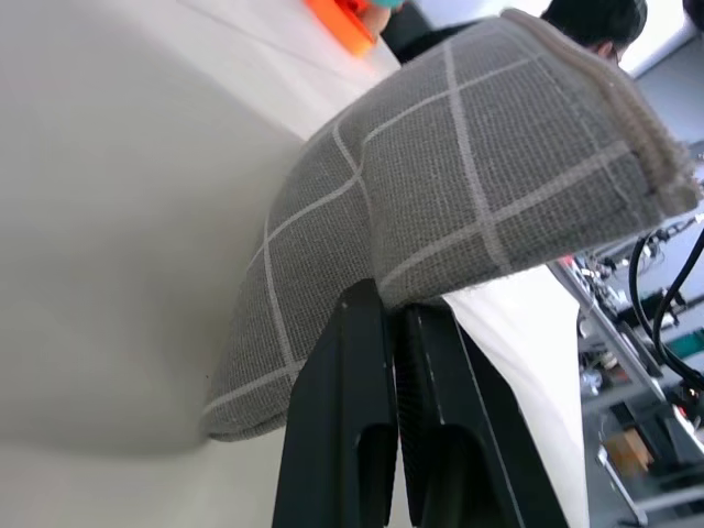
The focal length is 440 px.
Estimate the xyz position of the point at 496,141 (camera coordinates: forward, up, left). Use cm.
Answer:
(8.4, 2.4, -2.8)

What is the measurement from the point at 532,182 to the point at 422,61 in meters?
0.079

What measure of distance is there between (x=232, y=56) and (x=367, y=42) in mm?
312

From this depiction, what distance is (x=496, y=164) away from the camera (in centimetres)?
8.0

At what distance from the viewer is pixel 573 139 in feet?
0.241

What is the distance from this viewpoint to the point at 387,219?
91 millimetres

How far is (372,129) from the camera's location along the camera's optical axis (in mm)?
122

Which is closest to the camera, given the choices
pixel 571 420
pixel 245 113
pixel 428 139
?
pixel 428 139

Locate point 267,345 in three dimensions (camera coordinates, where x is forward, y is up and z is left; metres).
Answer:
(0.107, -0.020, 0.020)

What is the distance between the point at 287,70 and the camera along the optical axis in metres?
0.358

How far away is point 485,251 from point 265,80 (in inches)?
11.47

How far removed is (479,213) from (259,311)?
0.064m

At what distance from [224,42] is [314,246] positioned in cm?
25.5

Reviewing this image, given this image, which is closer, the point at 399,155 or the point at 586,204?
the point at 586,204

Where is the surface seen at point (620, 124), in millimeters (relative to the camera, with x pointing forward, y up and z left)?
(69, 23, -44)

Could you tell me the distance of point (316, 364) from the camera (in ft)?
0.223

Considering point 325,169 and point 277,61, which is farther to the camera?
point 277,61

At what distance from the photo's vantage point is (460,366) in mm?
64

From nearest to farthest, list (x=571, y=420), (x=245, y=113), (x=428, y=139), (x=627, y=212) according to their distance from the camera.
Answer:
(x=627, y=212) < (x=428, y=139) < (x=245, y=113) < (x=571, y=420)

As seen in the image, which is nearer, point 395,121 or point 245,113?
point 395,121

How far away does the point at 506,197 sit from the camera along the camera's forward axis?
2.92 inches

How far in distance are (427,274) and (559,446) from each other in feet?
1.173

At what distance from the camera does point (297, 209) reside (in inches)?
5.11
